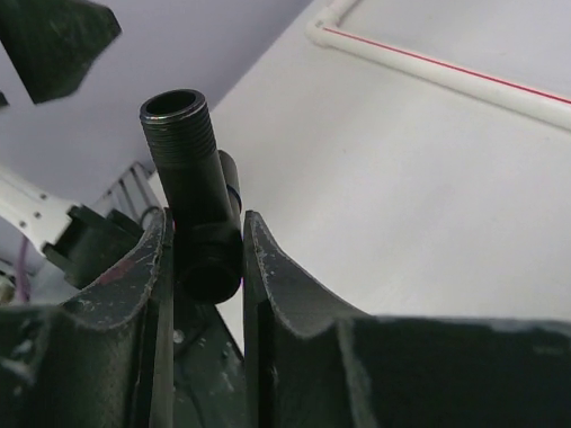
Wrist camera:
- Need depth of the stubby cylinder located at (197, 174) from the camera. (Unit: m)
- 0.131 m.
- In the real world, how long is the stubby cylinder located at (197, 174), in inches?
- 2.6 in.
